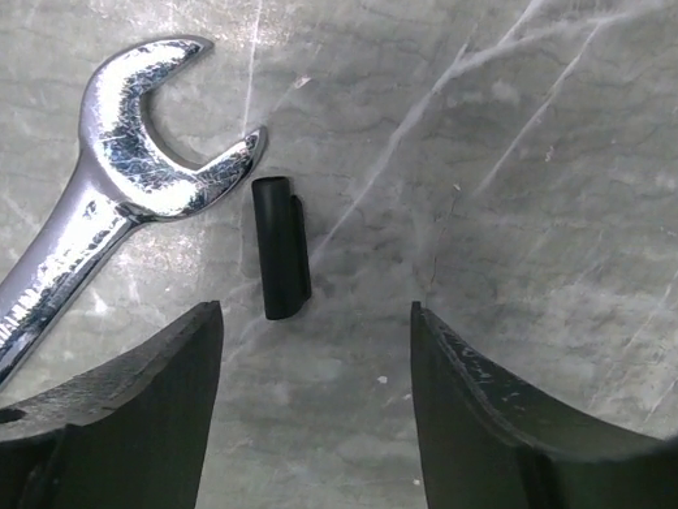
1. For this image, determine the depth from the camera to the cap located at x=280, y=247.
Around 167 mm.
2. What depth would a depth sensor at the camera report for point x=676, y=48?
Around 163 mm.
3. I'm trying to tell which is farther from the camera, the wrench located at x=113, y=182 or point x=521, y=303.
Point x=521, y=303.
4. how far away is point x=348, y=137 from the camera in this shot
Around 165 mm.
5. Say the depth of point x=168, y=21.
Around 152 mm.
